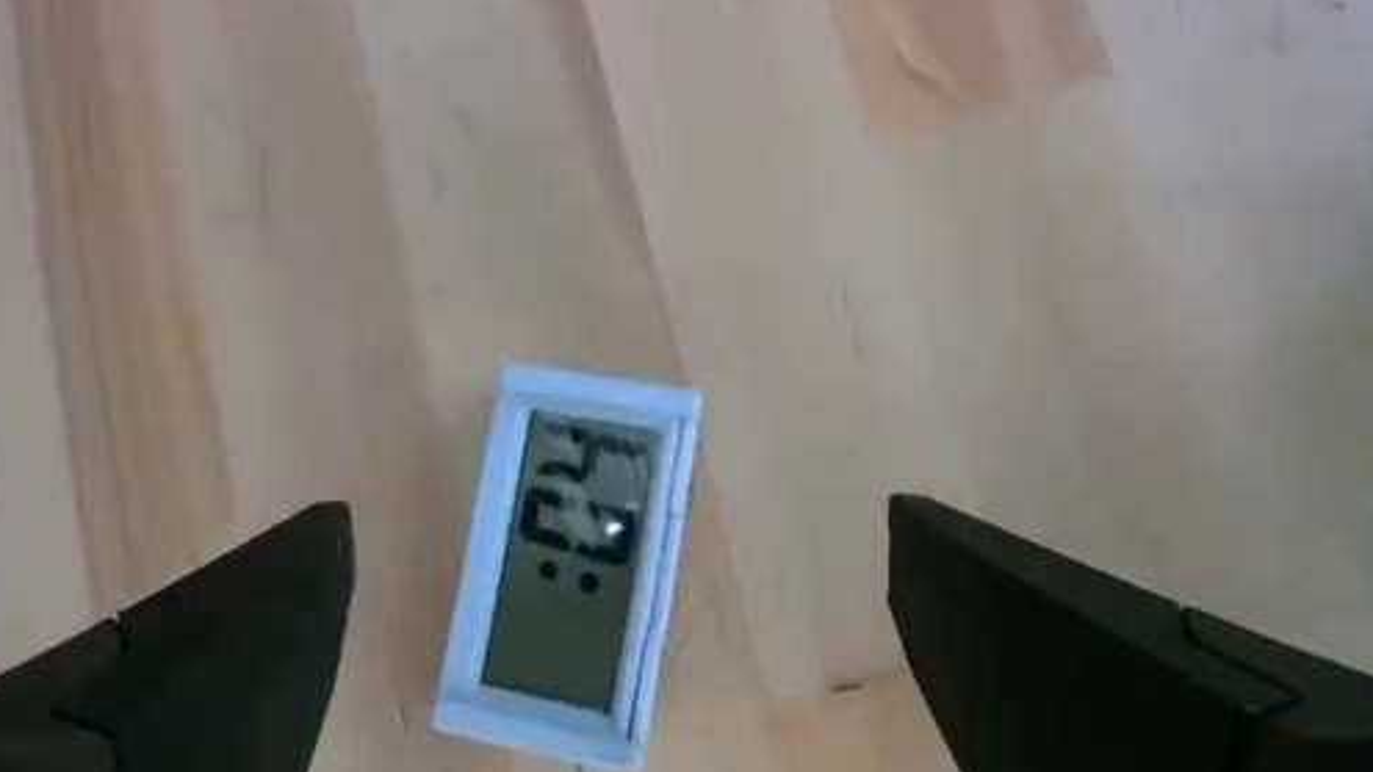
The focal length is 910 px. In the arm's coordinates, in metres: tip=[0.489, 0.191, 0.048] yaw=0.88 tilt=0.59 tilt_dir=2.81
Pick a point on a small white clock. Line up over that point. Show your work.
Small white clock: at (571, 593)
Spot straight below the gripper: (675, 549)
Offset right in the image: about -0.017 m
Offset up in the image: about -0.008 m
Image right, in the arm's axes = (cos(yaw), sin(yaw)) = (cos(0.88), sin(0.88)) = (0.637, 0.771)
Image up, in the arm's axes = (-sin(yaw), cos(yaw)) = (-0.771, 0.637)
Move = offset right * image right + offset up * image up = -0.017 * (0.637, 0.771) + (-0.008) * (-0.771, 0.637) = (-0.005, -0.018) m
Target = tip + move = (0.489, 0.191) + (-0.005, -0.018) = (0.484, 0.173) m
Length of the move = sqrt((-0.005)^2 + (-0.018)^2) = 0.019 m
Lined up already (within 0.02 m)? 0.019 < 0.02, so yes
